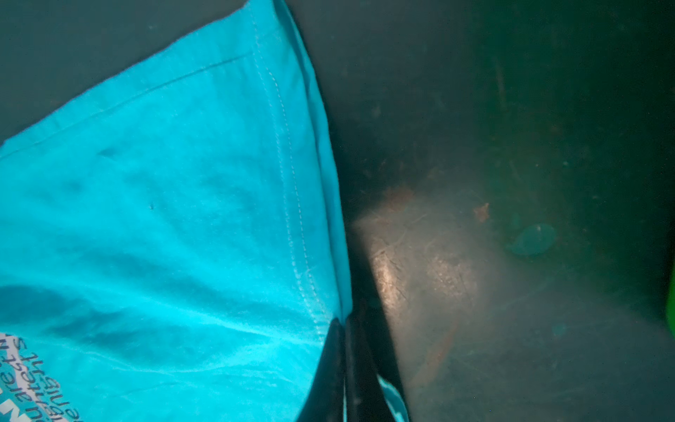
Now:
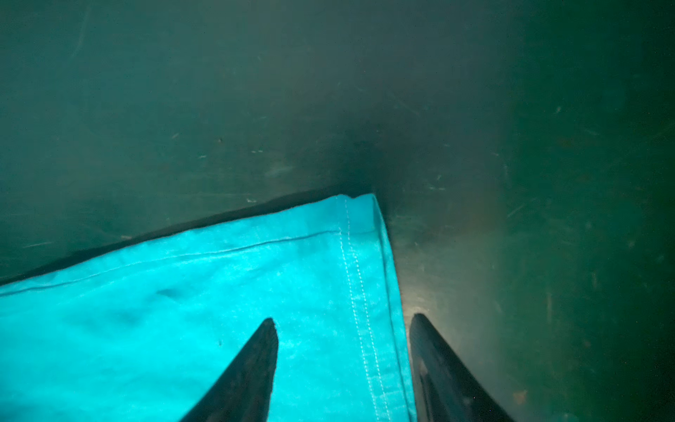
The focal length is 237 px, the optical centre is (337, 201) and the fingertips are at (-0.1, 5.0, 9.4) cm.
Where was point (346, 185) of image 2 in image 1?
out of view
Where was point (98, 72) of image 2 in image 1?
out of view
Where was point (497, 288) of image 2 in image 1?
[434, 75]
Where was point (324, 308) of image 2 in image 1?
[249, 154]
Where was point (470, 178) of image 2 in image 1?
out of view
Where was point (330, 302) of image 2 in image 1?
[255, 146]
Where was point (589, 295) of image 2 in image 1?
[549, 59]
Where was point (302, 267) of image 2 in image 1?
[222, 102]
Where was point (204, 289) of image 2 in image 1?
[135, 143]
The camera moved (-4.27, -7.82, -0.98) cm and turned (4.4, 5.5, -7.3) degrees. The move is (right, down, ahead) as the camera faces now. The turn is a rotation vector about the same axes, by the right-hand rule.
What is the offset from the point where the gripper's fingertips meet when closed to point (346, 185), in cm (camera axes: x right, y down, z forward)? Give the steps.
Same point in image 1: out of view, so can't triangulate
Depth: about 11.3 cm
Right of the camera = (x - centre x) * depth / focal length = (346 - 337) * 11.3 / 237 = 0.4 cm
Down from the camera = (y - centre y) * depth / focal length = (185 - 201) * 11.3 / 237 = -0.8 cm
Offset = (right, down, depth) - fingertips = (0.4, -0.8, 11.3) - (-0.1, 5.0, 9.4) = (0.5, -5.8, 1.9) cm
Between the fingers? no
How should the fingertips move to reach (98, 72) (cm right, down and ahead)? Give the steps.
Same point in image 1: out of view, so can't triangulate
Depth: about 10.9 cm
Right of the camera: about -11.0 cm
Down from the camera: about -5.6 cm
Offset = (right, down, depth) - fingertips = (-11.0, -5.6, 10.9) - (-0.1, 5.0, 9.4) = (-10.9, -10.6, 1.5) cm
Between the fingers? no
